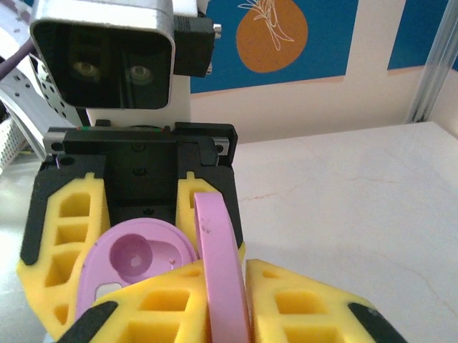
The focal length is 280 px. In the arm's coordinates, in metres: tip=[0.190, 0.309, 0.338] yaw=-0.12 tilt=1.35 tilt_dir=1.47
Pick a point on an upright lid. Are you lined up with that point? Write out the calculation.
Upright lid: pixel (222, 264)
Going straight down, the gripper lands at: (231, 271)
Gap right in the picture ≈ -0.001 m
Gap up in the picture ≈ -0.013 m, ignoring height (the point only appears above the landing spot because of the viewpoint)
Picture right, in the arm's axes = (cos(yaw), sin(yaw)) = (cos(-0.12), sin(-0.12)) = (0.993, -0.120)
Picture up, in the arm's axes = (-sin(yaw), cos(yaw)) = (0.120, 0.993)
Move = gap right × picture right + gap up × picture up = -0.001 × (0.993, -0.120) + (-0.013) × (0.120, 0.993) = (-0.003, -0.013) m
Target = tip + move = (0.190, 0.309) + (-0.003, -0.013) = (0.187, 0.296) m
Distance to move = √((-0.003)² + (-0.013)²) = 0.013 m
Lined up (within 0.02 m)? 0.013 < 0.02, so yes
